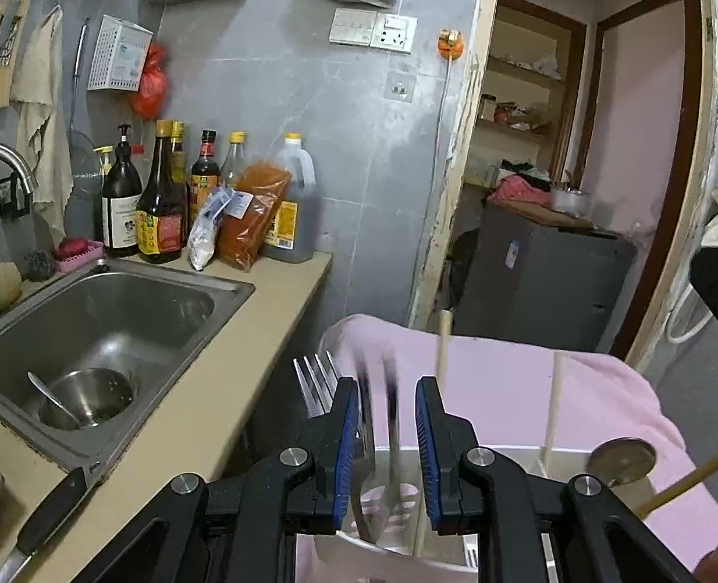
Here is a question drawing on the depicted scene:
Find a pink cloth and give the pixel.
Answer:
[526, 394]

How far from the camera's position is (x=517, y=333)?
1182mm

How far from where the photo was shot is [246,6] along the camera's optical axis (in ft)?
1.884

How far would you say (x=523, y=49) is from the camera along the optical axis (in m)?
1.571

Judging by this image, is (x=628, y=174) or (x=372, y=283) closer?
(x=372, y=283)

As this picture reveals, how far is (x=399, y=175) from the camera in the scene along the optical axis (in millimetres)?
704

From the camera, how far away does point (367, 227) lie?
751 mm

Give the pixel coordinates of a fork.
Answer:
(317,383)

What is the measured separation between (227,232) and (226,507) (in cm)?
61.7

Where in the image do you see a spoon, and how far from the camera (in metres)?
(622, 461), 0.139 metres

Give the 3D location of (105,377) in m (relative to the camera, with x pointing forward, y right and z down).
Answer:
(0.438, -0.394, 0.128)

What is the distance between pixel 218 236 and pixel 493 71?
1.857 m

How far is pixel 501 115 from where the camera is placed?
5.647 feet

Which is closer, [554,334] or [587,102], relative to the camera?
[554,334]

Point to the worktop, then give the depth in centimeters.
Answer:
(195, 429), 28.3 centimeters

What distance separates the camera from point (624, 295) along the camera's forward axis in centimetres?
108.8

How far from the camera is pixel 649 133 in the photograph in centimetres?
97.0

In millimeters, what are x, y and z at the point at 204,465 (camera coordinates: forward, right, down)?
(250, -130, 142)

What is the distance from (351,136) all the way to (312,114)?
0.095 meters

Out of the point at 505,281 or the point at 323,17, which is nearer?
the point at 323,17

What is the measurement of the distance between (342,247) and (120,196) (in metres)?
0.481
